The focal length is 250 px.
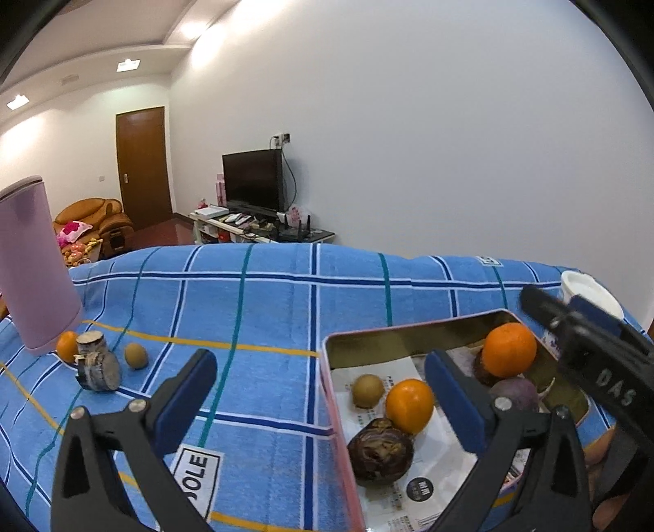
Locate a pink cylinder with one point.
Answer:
(37, 266)

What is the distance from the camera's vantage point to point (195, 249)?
30.2cm

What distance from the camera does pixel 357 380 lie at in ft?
0.595

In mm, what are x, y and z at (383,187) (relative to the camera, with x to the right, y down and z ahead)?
(339, -493, 1242)

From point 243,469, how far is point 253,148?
217.2 cm

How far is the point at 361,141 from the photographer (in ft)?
4.002

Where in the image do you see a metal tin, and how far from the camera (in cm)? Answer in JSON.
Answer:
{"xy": [409, 332], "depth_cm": 19.9}

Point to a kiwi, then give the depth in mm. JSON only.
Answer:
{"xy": [136, 355], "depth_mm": 190}

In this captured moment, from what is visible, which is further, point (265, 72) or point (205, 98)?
point (205, 98)

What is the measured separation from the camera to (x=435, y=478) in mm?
116

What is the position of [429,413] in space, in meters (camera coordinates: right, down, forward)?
(0.076, 0.092, 0.144)

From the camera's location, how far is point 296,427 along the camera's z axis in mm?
162

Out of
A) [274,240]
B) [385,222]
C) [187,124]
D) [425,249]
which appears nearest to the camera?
[425,249]

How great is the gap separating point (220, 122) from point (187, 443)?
8.998ft

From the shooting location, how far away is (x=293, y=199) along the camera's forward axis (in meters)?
1.726

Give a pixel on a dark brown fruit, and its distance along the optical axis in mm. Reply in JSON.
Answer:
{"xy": [380, 452], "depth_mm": 116}

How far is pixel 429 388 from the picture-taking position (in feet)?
0.506

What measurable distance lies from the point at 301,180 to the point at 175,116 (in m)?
3.062

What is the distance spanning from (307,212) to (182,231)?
8.322ft

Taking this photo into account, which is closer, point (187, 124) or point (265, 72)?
point (265, 72)

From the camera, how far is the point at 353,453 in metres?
0.125
